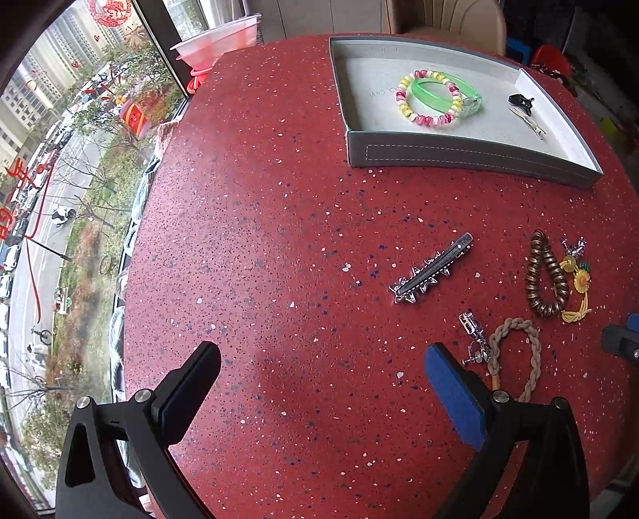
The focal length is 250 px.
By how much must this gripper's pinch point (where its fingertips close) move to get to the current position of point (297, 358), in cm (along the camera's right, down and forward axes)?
(-1.4, 1.3, 0.0)

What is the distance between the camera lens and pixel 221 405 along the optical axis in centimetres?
12.5

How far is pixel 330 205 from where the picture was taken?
0.157 m

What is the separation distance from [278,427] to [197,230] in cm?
14.4

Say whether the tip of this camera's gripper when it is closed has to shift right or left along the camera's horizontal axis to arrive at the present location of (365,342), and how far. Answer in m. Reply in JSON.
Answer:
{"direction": "right", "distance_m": 0.024}

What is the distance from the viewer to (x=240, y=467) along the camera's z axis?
0.111m

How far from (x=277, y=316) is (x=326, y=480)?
10.5cm

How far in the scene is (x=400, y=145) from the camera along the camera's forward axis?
13.9 cm

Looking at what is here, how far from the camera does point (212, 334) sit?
13.9 cm

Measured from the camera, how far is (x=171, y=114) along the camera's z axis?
0.832m

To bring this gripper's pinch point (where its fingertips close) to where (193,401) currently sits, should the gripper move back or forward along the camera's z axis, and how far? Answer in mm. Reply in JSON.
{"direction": "back", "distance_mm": 54}

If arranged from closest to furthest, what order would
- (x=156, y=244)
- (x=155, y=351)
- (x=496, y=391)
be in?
(x=496, y=391) → (x=155, y=351) → (x=156, y=244)

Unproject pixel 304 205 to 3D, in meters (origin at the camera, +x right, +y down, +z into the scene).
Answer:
(-0.012, -0.044, 0.159)

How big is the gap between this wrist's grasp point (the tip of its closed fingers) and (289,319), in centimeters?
2.1

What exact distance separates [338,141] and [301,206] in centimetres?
6.8

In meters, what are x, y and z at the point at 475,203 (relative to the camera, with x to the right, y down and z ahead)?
(0.110, -0.050, 0.148)

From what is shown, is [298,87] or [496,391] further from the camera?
[298,87]

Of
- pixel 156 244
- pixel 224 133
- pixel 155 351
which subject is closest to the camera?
pixel 155 351

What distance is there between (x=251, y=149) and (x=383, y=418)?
0.217 meters

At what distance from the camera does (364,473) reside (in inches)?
4.17

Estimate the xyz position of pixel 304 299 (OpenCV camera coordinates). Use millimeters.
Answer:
(-10, 15, 140)

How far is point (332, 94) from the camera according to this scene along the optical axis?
0.655ft

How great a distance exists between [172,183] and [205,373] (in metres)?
0.177

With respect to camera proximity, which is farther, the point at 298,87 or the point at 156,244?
the point at 298,87

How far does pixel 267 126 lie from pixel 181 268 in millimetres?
142

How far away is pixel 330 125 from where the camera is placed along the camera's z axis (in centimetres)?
18.3

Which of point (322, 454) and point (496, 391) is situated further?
point (322, 454)
